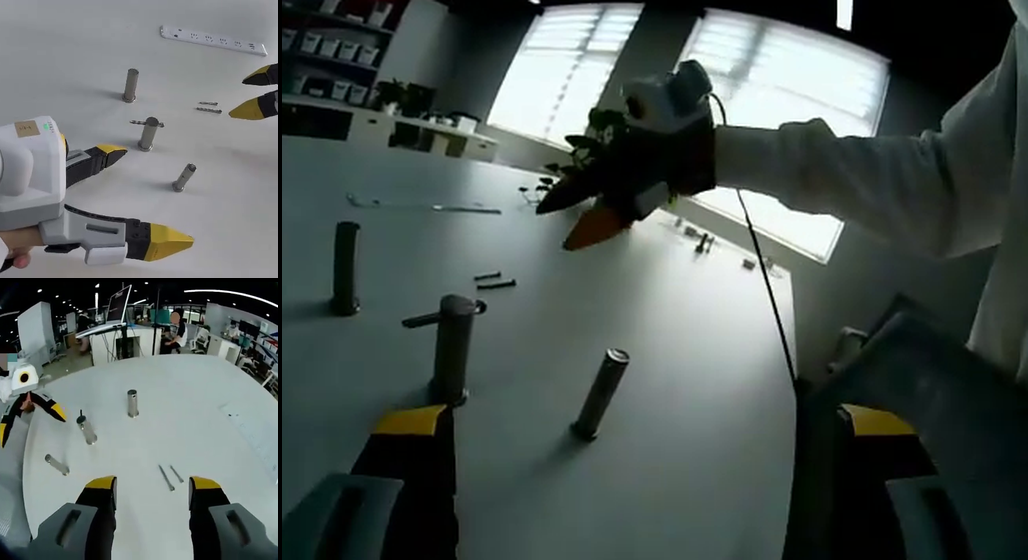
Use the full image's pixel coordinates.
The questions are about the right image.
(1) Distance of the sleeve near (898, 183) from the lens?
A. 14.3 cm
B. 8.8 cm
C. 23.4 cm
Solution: C. 23.4 cm
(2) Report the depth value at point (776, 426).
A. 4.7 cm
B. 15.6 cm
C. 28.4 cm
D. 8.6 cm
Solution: C. 28.4 cm
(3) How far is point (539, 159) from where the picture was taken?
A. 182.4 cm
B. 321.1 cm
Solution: B. 321.1 cm
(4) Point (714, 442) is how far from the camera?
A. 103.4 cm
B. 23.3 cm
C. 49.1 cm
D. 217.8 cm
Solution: B. 23.3 cm
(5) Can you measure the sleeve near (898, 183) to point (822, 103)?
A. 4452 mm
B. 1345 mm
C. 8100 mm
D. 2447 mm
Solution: D. 2447 mm
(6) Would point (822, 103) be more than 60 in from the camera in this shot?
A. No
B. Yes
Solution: B. Yes
